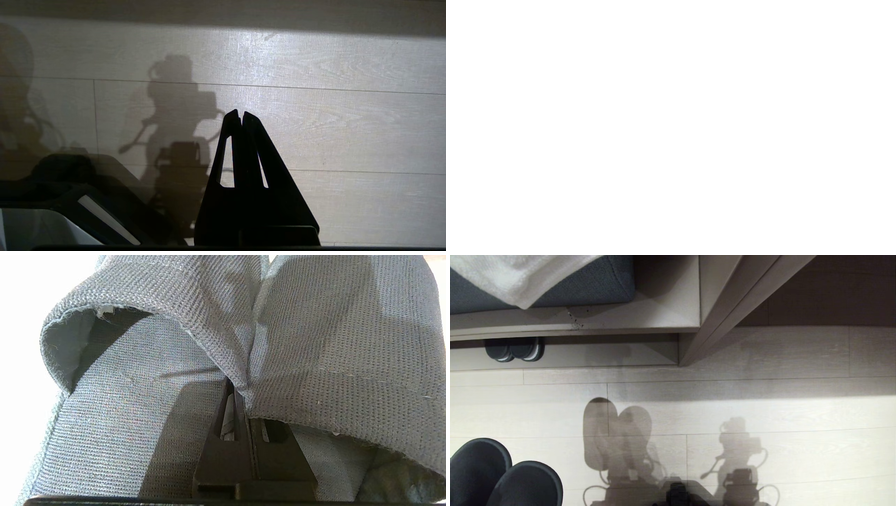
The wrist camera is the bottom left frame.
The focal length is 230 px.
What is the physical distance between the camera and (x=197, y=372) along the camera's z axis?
153 mm

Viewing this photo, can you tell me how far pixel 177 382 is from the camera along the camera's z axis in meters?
0.15
